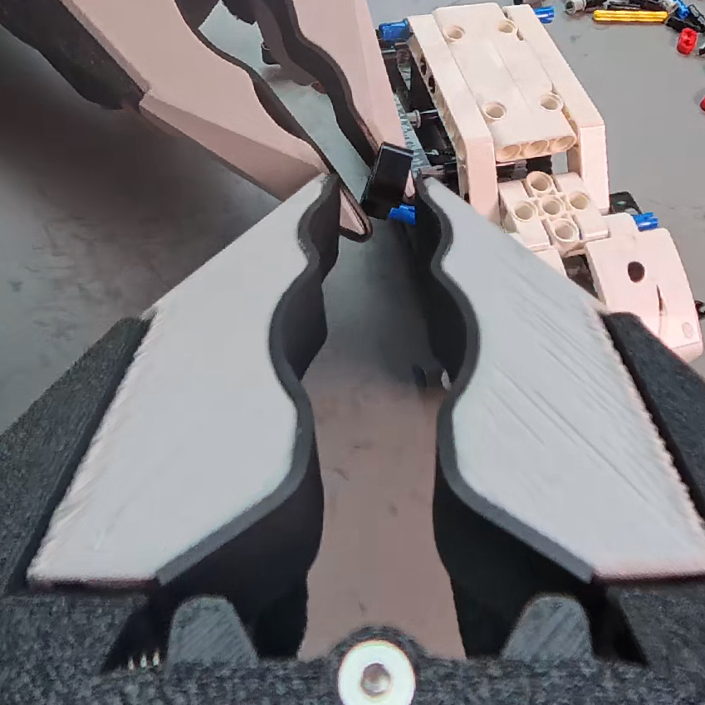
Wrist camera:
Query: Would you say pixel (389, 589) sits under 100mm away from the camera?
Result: No.
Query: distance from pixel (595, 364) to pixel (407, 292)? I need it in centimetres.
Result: Roughly 16.0cm.
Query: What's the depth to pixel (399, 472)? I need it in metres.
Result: Around 0.220m.
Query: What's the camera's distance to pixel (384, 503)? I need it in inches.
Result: 8.5in, roughly.
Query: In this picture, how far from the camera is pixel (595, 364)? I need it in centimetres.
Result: It's 8.7cm away.
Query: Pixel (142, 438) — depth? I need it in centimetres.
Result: Its depth is about 8.0cm.
